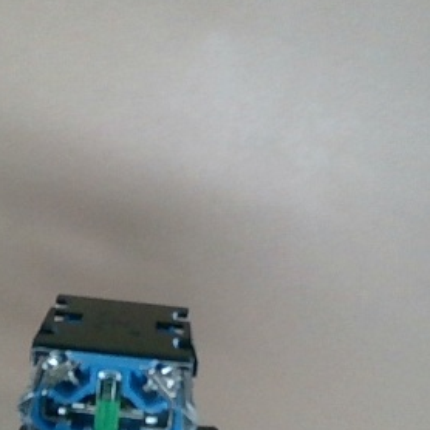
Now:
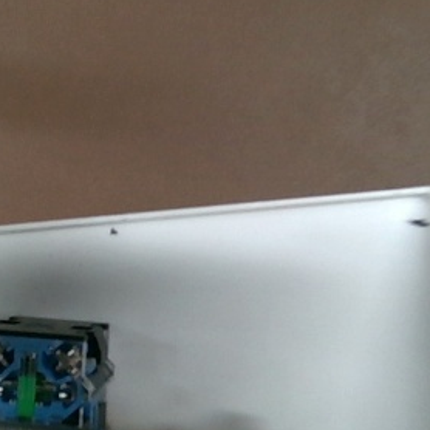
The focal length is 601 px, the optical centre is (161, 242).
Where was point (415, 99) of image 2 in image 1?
out of view
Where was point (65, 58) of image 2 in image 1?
out of view
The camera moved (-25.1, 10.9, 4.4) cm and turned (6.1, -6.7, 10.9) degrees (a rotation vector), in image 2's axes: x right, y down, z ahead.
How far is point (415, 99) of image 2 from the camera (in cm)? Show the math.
Match in image 1: out of view, so can't triangulate
Estimated depth ≈ 36.8 cm
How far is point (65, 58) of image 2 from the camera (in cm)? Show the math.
Match in image 1: out of view, so can't triangulate
Estimated depth ≈ 39.4 cm
